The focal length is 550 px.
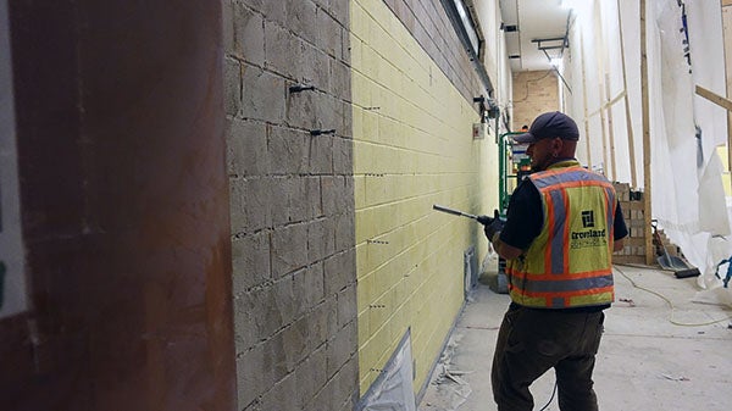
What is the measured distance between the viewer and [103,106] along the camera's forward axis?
0.67 m

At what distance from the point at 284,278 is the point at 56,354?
2.93 ft

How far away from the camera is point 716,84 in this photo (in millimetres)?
5770

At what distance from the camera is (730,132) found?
5.61 meters

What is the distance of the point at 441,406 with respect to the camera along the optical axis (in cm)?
341

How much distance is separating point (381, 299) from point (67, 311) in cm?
194

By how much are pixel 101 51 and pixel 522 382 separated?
239 cm

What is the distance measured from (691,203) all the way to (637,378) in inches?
142

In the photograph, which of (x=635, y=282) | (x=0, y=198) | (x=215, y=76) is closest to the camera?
(x=0, y=198)

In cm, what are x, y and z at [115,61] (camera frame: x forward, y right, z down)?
(69, -31, -18)

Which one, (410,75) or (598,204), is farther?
(410,75)

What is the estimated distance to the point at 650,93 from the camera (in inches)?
305

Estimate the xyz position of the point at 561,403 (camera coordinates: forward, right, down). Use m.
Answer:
(2.66, 0.94, 0.95)

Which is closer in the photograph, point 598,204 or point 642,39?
point 598,204

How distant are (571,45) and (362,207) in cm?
1492

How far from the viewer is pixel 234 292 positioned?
1.24 m

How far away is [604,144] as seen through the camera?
11484mm

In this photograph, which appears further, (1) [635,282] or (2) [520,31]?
(2) [520,31]

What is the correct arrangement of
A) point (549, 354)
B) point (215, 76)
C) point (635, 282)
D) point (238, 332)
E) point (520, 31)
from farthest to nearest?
1. point (520, 31)
2. point (635, 282)
3. point (549, 354)
4. point (238, 332)
5. point (215, 76)

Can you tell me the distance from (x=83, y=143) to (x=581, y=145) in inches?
620

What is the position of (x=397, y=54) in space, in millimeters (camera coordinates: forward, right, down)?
(2771, 156, -758)

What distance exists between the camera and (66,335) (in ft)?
2.09

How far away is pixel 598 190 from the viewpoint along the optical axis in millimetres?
2488
